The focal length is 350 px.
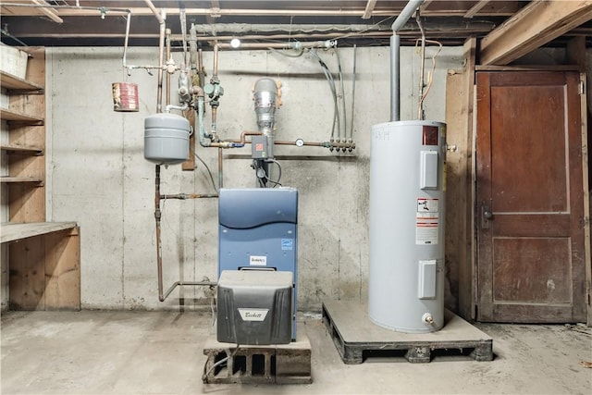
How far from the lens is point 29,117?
2.62 metres

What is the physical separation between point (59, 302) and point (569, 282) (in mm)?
3802

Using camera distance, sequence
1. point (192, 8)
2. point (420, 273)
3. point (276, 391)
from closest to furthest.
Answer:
point (276, 391) < point (420, 273) < point (192, 8)

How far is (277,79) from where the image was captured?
108 inches

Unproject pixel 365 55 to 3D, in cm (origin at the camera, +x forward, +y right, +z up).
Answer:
(274, 54, 111)

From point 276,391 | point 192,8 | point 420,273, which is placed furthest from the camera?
point 192,8

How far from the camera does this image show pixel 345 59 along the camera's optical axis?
2.74 metres

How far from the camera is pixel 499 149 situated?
254cm

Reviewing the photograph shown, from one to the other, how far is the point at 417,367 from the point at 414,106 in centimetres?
184

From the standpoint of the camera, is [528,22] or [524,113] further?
[524,113]

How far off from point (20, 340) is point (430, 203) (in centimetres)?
264

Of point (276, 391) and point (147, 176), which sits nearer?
point (276, 391)

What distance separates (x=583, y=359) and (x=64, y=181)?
12.1 ft

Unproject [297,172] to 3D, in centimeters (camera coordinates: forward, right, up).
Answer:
(273, 1, 19)

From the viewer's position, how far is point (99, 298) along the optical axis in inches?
108

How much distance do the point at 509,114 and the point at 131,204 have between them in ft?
9.55

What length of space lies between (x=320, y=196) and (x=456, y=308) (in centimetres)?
135

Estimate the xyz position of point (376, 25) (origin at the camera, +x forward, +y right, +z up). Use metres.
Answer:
(2.54, 0.59, 1.25)

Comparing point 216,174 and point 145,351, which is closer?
point 145,351

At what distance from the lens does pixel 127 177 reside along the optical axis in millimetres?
2744

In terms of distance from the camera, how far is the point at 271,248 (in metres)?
1.89

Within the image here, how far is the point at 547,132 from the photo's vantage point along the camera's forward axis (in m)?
2.52

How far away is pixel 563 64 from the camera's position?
2652 millimetres
